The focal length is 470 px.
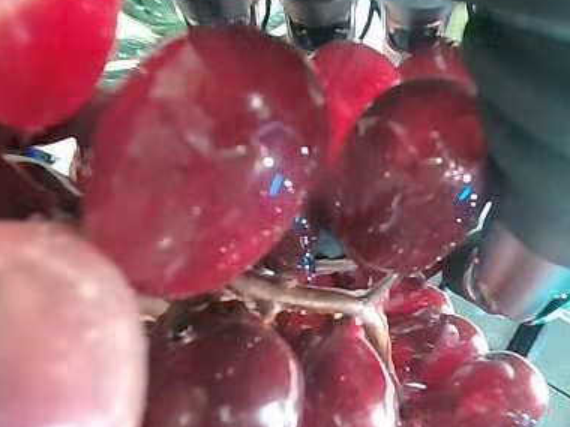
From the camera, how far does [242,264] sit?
0.074m

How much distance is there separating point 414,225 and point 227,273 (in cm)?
3.0

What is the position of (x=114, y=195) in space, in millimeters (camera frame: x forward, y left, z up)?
(70, 23, 2)

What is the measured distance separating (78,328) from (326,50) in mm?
78

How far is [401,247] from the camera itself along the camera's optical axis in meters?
0.076

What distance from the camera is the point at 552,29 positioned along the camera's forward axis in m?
0.049

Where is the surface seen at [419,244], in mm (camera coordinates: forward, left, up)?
(75, -22, -5)

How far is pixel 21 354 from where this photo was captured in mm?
64

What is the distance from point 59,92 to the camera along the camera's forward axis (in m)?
0.076

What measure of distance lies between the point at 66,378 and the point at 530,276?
0.226 ft

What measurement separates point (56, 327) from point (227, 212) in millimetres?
26

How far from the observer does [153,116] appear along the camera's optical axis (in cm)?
6.9

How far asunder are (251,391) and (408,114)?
49mm

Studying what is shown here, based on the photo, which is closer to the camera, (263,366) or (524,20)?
(524,20)

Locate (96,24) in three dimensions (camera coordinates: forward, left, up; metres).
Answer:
(0.072, 0.025, 0.026)

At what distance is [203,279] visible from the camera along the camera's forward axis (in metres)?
0.073

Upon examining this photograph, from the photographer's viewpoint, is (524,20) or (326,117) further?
(326,117)

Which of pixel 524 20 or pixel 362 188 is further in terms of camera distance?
pixel 362 188

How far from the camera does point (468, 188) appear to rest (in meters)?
0.069

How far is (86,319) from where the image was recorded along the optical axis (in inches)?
2.71
